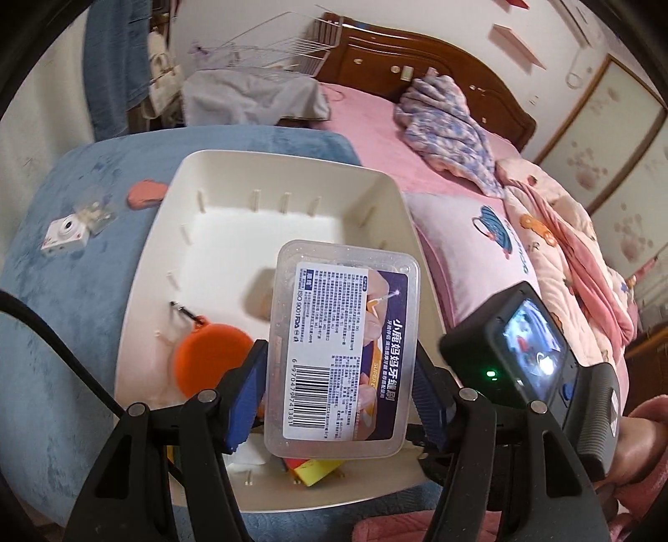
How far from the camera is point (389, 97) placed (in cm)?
106.5

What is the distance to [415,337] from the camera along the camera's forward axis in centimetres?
9.7

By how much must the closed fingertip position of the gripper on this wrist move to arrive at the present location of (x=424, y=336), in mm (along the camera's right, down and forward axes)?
(80, 16, 83)

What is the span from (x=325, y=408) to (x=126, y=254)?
295 mm

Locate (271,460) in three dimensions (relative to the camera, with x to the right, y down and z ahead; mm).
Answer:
(-53, 152, 170)

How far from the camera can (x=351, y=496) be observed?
0.121 m

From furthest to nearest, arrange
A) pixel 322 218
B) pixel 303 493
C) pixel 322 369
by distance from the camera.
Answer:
pixel 322 218 > pixel 303 493 > pixel 322 369

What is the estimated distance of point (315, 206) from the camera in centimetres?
31.8

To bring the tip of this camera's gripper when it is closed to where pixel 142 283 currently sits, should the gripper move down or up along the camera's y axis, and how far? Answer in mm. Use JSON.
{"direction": "up", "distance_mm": 31}

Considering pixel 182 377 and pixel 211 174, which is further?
pixel 211 174

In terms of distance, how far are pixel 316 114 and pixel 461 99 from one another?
2.488ft

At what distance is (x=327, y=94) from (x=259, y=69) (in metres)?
0.306

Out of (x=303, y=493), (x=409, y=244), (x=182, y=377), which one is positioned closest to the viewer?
(x=303, y=493)

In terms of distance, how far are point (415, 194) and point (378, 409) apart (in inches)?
21.90

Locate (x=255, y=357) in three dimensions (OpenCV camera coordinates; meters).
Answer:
(-0.031, 0.031, 0.094)

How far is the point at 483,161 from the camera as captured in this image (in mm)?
840

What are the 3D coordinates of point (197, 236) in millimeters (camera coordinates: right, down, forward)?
(-162, -51, 271)

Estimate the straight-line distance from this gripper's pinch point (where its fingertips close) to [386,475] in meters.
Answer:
0.123

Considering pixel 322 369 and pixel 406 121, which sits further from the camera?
pixel 406 121

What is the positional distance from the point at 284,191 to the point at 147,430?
288mm

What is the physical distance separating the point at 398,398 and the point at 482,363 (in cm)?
3.8

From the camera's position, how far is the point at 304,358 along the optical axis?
0.089 metres

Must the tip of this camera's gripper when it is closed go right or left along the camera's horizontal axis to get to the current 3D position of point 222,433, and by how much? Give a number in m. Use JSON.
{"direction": "left", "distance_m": 0.032}

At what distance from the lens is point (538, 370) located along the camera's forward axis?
0.082 metres

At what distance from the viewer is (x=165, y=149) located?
0.333 metres

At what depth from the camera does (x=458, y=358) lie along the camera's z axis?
0.333 ft

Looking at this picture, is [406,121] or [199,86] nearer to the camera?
[199,86]
